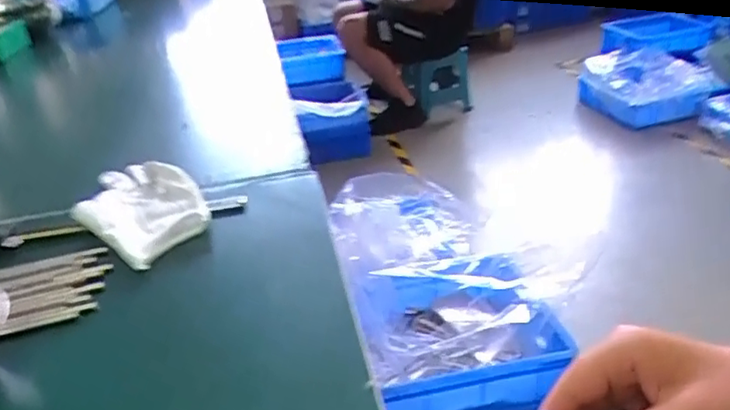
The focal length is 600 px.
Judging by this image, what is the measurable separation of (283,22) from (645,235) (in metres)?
1.299

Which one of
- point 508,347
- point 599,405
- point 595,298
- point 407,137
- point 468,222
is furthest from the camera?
point 407,137

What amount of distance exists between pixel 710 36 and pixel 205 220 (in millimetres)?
2357

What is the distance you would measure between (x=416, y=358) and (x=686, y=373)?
730 millimetres

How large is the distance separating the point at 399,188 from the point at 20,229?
129.0 cm

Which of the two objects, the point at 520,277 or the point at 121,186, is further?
the point at 520,277

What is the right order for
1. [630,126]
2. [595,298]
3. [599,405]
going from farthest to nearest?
[630,126]
[595,298]
[599,405]

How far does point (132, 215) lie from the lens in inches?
20.91

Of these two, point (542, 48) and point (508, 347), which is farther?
point (542, 48)

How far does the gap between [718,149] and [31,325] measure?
1847 mm

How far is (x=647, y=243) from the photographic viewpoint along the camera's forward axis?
4.878 feet

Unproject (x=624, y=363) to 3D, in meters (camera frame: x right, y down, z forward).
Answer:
(0.124, 0.076, 0.287)

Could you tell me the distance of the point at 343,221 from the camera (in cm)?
142.2

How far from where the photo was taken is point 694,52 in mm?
2106

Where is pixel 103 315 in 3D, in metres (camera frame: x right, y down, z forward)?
(-0.194, 0.082, 0.443)

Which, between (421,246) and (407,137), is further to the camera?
(407,137)

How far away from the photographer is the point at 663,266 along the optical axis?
1520 millimetres

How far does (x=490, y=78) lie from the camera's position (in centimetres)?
194.5

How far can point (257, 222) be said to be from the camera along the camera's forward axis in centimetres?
53.2

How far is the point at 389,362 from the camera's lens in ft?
3.237

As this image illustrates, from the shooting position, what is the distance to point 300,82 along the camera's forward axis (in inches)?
78.15

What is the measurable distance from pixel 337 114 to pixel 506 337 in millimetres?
994

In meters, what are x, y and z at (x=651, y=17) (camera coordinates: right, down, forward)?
(1.093, -0.717, 2.284)
